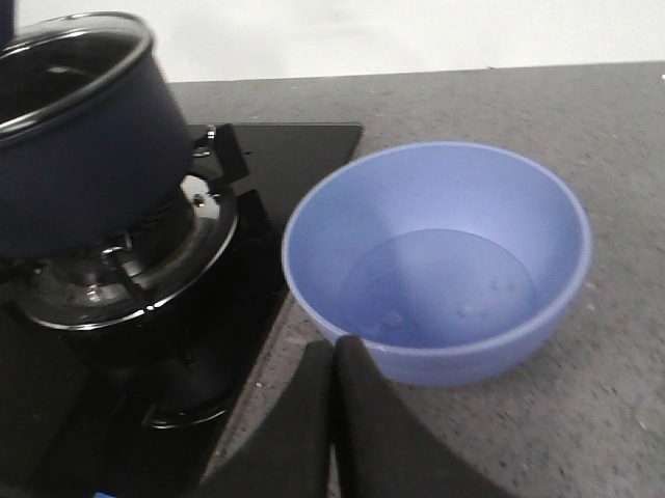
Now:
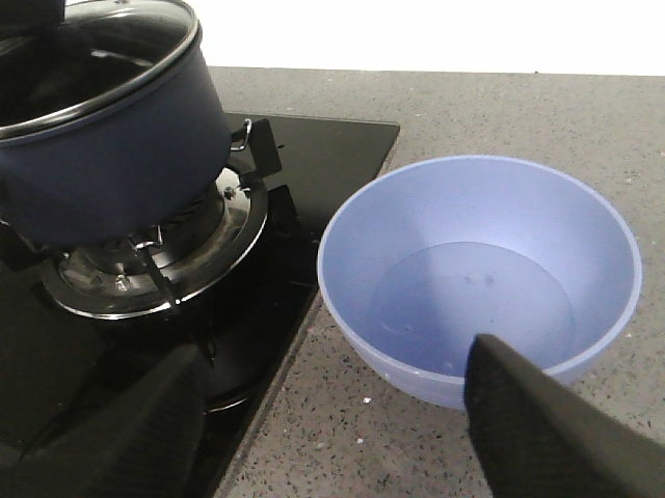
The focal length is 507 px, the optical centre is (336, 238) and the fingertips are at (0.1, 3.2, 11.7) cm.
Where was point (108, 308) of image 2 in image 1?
[81, 318]
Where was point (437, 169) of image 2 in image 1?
[395, 158]
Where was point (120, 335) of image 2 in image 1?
[94, 344]
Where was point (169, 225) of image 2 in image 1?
[138, 233]
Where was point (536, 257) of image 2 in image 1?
[497, 238]
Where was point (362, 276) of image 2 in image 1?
[330, 268]
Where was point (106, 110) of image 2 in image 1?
[63, 116]
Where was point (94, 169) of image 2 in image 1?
[55, 176]
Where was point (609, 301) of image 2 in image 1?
[562, 270]
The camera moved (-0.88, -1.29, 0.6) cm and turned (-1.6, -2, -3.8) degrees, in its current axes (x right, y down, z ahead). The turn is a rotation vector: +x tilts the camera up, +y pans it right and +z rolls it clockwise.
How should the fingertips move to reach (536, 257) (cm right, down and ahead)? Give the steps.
Match in image 1: (497, 238)
Lens distortion: small
Corrected for the turn = (497, 238) rotated by (1.6, 2, 3.8) degrees = (517, 235)
Shift in y = 235 - 257 = -22 px
Pixels from centre = 235 - 238 = -3 px
Depth = (focal length · move down - pixels from centre · move ahead) / shift = (507 · (-1.29) - (-3) · 0.6) / (-22) = (-654.03 - (-1.8)) / (-22) = -652.23 / (-22) = 29.6 cm
Right of the camera = (x - centre x) · depth / focal length = (536 - 336) · 29.6 / 507 = 11.7 cm
Down from the camera = (y - centre y) · depth / focal length = (257 - 238) · 29.6 / 507 = 1.1 cm
From the fingertips = (right, down, depth) - fingertips = (11.7, 1.1, 29.6) - (0.1, 3.2, 11.7) = (11.6, -2.1, 17.9) cm
Between the fingers? no
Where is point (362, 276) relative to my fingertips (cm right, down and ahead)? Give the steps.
Match in image 1: (330, 268)
Lens distortion: small
Corrected for the turn = (330, 268) rotated by (1.6, 2, 3.8) degrees = (346, 254)
Shift in y = 254 - 276 = -22 px
Pixels from centre = 254 - 238 = 16 px
Depth = (focal length · move down - pixels from centre · move ahead) / shift = (507 · (-1.29) - 16 · 0.6) / (-22) = (-654.03 - 9.6) / (-22) = -663.63 / (-22) = 30.2 cm
Right of the camera = (x - centre x) · depth / focal length = (362 - 336) · 30.2 / 507 = 1.5 cm
Down from the camera = (y - centre y) · depth / focal length = (276 - 238) · 30.2 / 507 = 2.3 cm
From the fingertips = (right, down, depth) - fingertips = (1.5, 2.3, 30.2) - (0.1, 3.2, 11.7) = (1.4, -0.9, 18.5) cm
Between the fingers? no
